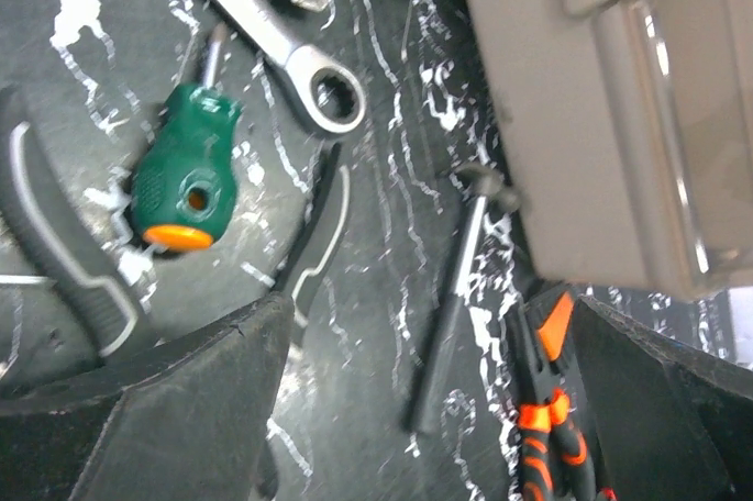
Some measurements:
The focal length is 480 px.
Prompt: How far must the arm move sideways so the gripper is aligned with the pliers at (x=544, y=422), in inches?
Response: Around 2.9 inches right.

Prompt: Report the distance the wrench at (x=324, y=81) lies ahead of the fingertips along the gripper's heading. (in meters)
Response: 0.131 meters ahead.

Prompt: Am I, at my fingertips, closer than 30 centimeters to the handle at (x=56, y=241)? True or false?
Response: true

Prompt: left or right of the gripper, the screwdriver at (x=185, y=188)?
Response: Looks like left.

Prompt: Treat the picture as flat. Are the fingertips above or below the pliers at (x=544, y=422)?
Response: In the picture, the fingertips are above the pliers at (x=544, y=422).

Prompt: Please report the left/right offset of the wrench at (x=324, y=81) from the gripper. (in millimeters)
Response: 54 millimeters left, roughly.

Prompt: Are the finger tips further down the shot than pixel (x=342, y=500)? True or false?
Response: False.

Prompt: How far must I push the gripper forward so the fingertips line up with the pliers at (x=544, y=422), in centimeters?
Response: Around 3.3 centimeters to go.

